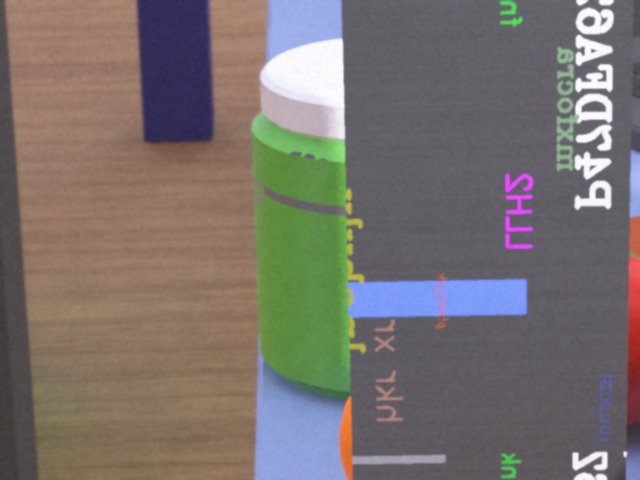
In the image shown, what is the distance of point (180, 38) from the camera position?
3954 mm

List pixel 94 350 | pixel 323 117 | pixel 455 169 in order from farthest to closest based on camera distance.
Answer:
pixel 94 350, pixel 323 117, pixel 455 169

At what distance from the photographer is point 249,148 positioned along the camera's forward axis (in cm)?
397.6

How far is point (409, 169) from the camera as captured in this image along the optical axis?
25.88 inches

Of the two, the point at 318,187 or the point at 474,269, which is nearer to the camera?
the point at 474,269

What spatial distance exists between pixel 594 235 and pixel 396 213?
0.051 meters

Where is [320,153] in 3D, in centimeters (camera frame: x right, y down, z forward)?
(0.0, -2.9, 85.8)

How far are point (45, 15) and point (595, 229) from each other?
4144 millimetres

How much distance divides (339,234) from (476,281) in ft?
0.653

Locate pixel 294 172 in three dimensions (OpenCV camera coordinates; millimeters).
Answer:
(-9, -23, 865)

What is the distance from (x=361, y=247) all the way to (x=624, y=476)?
0.095 metres

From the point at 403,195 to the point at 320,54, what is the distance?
25.0 centimetres

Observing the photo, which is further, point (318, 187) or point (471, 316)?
point (318, 187)

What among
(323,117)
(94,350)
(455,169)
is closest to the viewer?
(455,169)

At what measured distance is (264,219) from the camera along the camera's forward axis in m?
0.886

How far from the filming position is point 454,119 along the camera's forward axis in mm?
653

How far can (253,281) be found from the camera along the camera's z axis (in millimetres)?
3441

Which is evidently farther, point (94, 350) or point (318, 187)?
point (94, 350)

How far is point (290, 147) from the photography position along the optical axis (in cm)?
86.5

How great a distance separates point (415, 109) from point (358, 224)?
34mm

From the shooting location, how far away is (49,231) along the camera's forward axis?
364.6 centimetres

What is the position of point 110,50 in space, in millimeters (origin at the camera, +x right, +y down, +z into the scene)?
(-365, -330, 4514)

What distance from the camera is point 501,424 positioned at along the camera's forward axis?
681 millimetres
